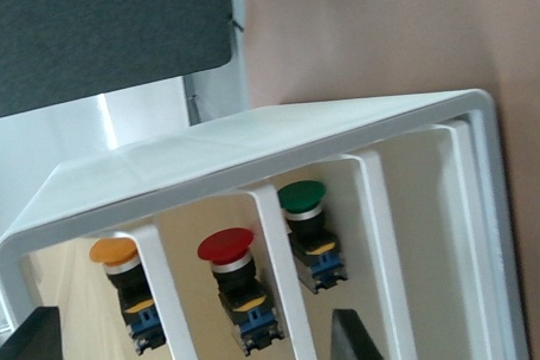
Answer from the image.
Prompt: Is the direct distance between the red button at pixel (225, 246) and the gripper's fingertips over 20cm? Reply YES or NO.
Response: NO.

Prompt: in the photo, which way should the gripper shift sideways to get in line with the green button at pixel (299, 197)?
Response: right

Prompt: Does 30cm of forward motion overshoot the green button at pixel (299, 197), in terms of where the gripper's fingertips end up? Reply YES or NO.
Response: YES.

